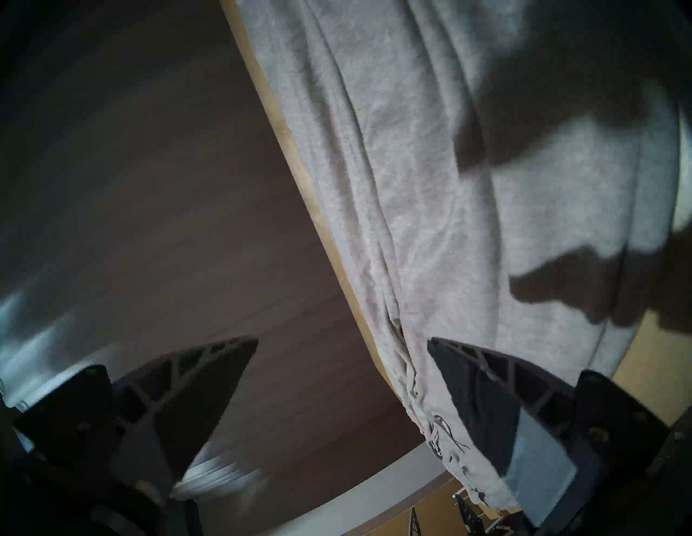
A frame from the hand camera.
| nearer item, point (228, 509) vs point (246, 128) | Point (246, 128). |
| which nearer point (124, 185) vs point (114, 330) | Point (124, 185). |
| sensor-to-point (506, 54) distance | 7.3 centimetres. |
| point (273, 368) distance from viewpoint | 148.8 centimetres. |
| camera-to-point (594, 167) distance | 6.8 centimetres. |
